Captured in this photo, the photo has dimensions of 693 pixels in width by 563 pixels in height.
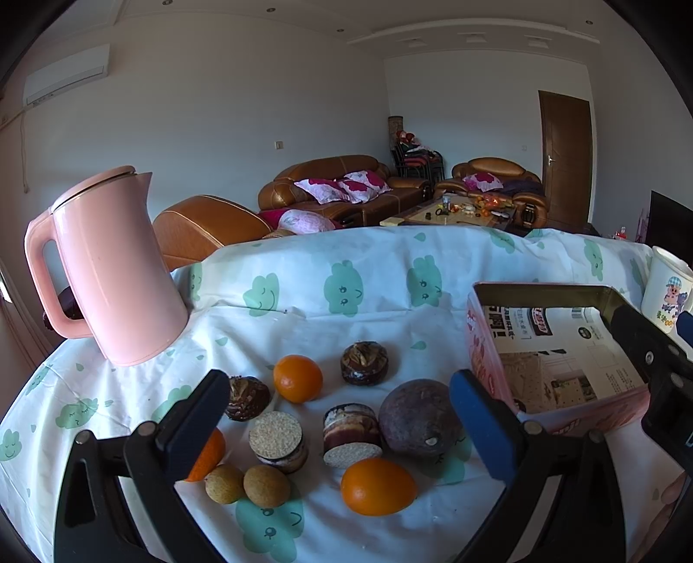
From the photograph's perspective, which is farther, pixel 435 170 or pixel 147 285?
pixel 435 170

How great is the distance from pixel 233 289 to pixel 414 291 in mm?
214

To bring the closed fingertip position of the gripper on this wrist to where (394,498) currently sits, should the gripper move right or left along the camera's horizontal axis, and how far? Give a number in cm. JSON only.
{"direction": "right", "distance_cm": 2.8}

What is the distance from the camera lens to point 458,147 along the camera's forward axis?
3.46 m

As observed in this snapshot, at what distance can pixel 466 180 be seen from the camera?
301.6 cm

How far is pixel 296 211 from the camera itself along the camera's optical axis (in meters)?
1.37

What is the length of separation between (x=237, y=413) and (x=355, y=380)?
9.2 centimetres

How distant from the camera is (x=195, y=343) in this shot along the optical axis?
10.15 inches

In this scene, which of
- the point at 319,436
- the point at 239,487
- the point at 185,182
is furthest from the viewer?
the point at 185,182

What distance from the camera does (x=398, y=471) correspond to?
113 millimetres

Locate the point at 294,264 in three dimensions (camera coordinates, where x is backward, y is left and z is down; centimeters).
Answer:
(-30.7, 5.2, -3.7)

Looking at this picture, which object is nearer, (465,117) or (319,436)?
(319,436)

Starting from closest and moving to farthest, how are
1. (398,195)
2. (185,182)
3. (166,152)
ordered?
(166,152) < (185,182) < (398,195)

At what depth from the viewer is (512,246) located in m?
0.27

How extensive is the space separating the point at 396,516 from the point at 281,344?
187mm

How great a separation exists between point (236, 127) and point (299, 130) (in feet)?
2.69

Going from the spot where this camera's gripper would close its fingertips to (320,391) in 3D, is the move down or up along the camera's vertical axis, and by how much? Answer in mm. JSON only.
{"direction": "down", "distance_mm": 36}

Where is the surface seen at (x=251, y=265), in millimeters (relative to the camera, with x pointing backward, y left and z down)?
(-314, 108, -38)

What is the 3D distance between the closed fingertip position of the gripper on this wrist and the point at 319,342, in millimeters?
122

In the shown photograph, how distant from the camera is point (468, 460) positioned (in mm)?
128

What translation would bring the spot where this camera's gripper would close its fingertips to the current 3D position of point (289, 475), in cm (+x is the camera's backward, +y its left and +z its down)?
(-0.7, 3.1, 7.8)

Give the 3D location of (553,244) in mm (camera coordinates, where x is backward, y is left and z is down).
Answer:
(-264, -288, -69)

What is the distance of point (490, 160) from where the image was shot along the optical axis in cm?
305.0

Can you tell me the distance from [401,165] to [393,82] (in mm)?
1698

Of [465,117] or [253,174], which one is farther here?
[465,117]

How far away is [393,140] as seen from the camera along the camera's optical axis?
3.78 metres

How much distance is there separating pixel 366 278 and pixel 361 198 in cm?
239.2
